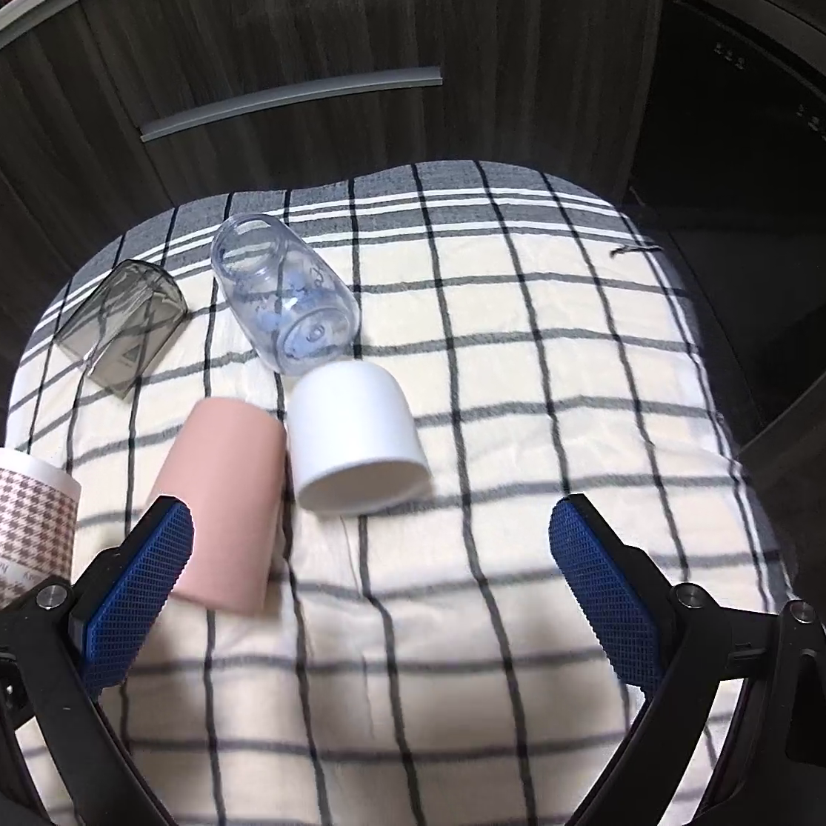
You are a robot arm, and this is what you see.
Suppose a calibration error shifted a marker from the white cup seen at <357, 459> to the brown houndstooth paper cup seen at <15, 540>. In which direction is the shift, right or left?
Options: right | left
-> left
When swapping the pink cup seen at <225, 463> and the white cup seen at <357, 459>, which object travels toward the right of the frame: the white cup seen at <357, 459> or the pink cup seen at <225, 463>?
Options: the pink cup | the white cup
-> the pink cup
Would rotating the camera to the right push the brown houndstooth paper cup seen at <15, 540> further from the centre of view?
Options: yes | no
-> yes
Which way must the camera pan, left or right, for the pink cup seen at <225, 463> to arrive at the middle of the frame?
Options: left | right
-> left
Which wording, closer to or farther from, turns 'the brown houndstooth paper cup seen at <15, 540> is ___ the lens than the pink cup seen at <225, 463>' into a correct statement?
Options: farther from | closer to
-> closer to
